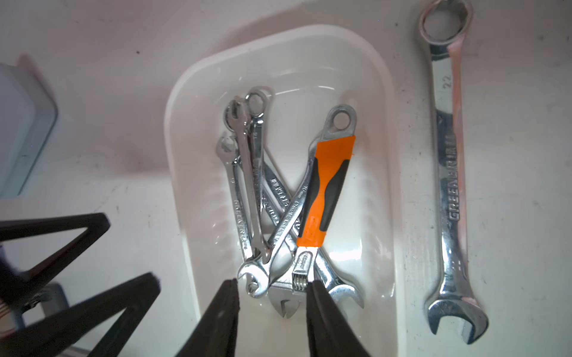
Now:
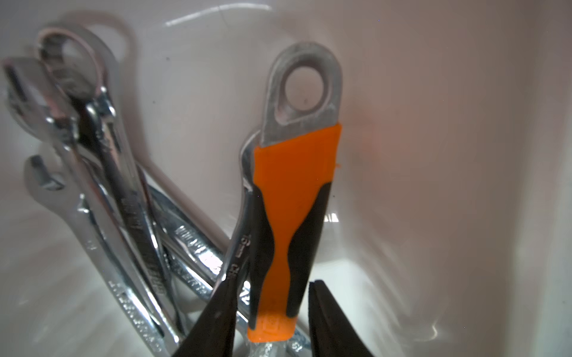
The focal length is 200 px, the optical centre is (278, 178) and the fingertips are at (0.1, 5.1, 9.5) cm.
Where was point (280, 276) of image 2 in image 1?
[319, 205]
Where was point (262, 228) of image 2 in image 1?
[315, 176]
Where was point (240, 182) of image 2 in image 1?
[306, 163]
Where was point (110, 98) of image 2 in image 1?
[262, 117]
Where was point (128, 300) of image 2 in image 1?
[240, 213]
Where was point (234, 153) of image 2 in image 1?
[305, 148]
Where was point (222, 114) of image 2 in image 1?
[303, 130]
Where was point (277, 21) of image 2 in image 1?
[335, 94]
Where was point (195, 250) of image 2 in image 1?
[278, 193]
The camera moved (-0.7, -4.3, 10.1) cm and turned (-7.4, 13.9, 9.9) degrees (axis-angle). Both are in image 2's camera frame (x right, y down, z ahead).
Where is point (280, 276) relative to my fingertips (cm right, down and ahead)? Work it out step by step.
In image 1: (319, 205)
Lens distortion: small
With the camera's turn undone = (319, 205) rotated by (7.4, -13.9, -9.9) degrees = (272, 176)
Parallax in y = 176 − 276 = -100 px
Pixels from centre = 176 − 178 = -2 px
Depth = (focal length × move down − pixels from centre × move ahead) / parallax = (200 × (-4.3) − (-2) × 10.1) / (-100) = (-860 − (-20.2)) / (-100) = -839.8 / (-100) = 8.4 cm
Right of the camera ≈ 0.1 cm
Down from the camera ≈ 3.9 cm
Offset = (right, down, depth) − fingertips = (0.1, 3.9, 8.4) − (0.1, 5.1, 9.5) = (0.0, -1.2, -1.1) cm
Between the fingers? maybe
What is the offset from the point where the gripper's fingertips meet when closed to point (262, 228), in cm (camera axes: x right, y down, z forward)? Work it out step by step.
In image 1: (315, 176)
Lens distortion: small
With the camera's turn undone = (315, 176) rotated by (7.4, -13.9, -9.9) degrees = (263, 148)
Parallax in y = 148 − 228 = -80 px
Pixels from centre = 148 − 178 = -30 px
Depth = (focal length × move down − pixels from centre × move ahead) / parallax = (200 × (-4.3) − (-30) × 10.1) / (-80) = (-860 − (-303)) / (-80) = -557 / (-80) = 7.0 cm
Right of the camera ≈ -0.5 cm
Down from the camera ≈ 1.6 cm
Offset = (right, down, depth) − fingertips = (-0.5, 1.6, 7.0) − (0.1, 5.1, 9.5) = (-0.6, -3.5, -2.5) cm
Between the fingers? no
